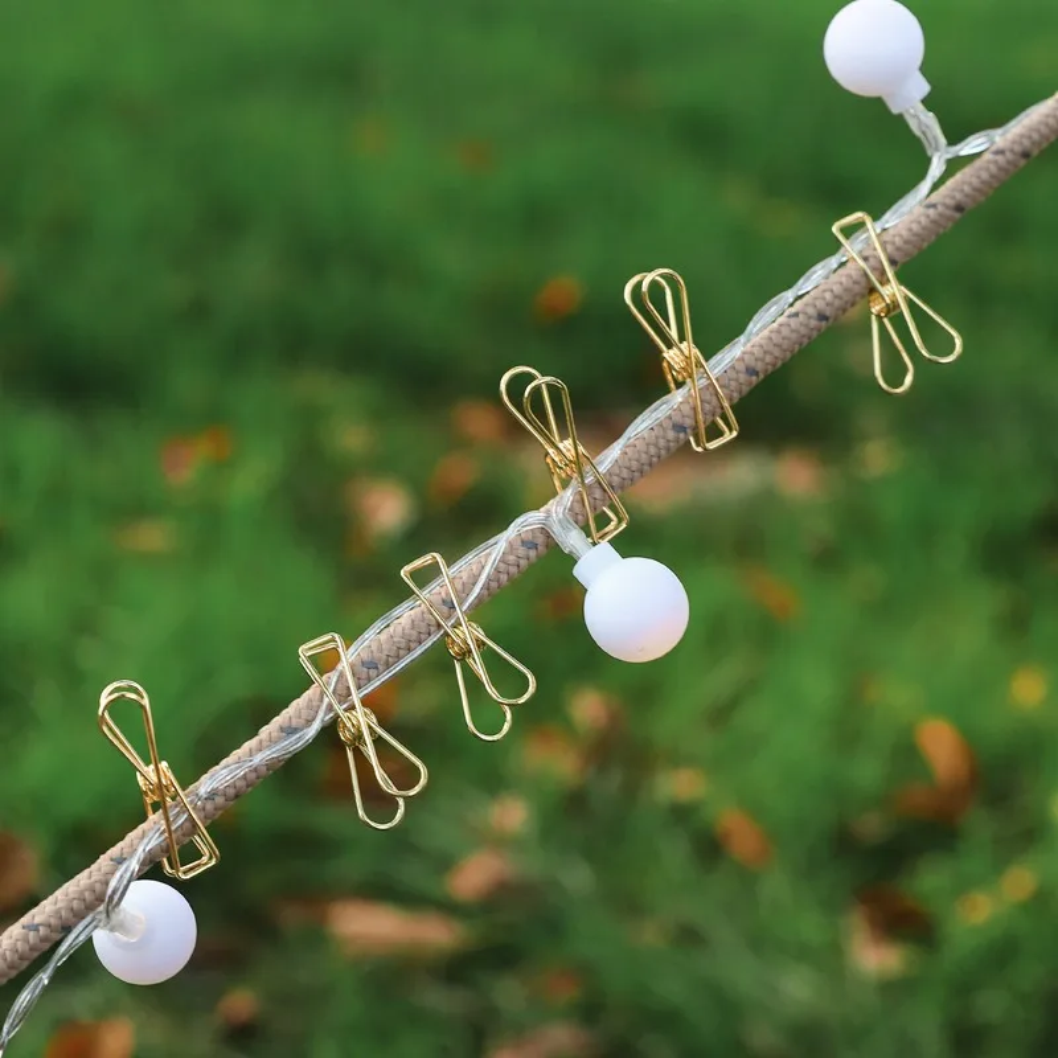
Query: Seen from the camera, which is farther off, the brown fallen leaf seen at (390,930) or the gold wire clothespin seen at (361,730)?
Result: The brown fallen leaf is further away.
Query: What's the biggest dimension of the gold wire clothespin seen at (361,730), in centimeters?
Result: around 3.8 cm
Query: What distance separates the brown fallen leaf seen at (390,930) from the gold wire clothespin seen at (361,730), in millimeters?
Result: Around 533 mm.
